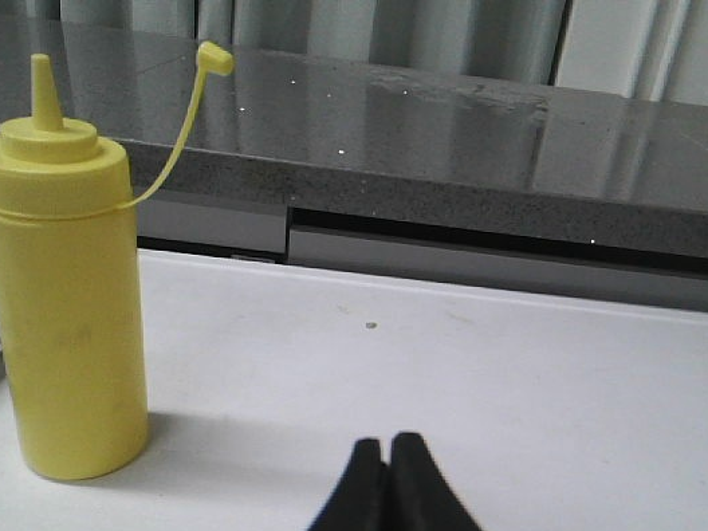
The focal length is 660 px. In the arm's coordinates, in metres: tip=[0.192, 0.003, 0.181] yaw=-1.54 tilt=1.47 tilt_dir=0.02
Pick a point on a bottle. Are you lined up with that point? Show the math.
Bottle: at (65, 295)
Spot straight below the gripper: below the image
Error right in the image ≈ -0.139 m
Error up in the image ≈ 0.170 m
Image right, in the arm's axes = (cos(yaw), sin(yaw)) = (cos(-1.54), sin(-1.54)) = (0.031, -1.000)
Image up, in the arm's axes = (-sin(yaw), cos(yaw)) = (1.000, 0.031)
Move = error right × image right + error up × image up = -0.139 × (0.031, -1.000) + 0.170 × (1.000, 0.031) = (0.166, 0.144) m
Target = tip + move = (0.192, 0.003) + (0.166, 0.144) = (0.358, 0.147) m
Length of the move = √(0.166² + 0.144²) = 0.220 m
Lined up (within 0.02 m)? 0.220 ≥ 0.02, so no
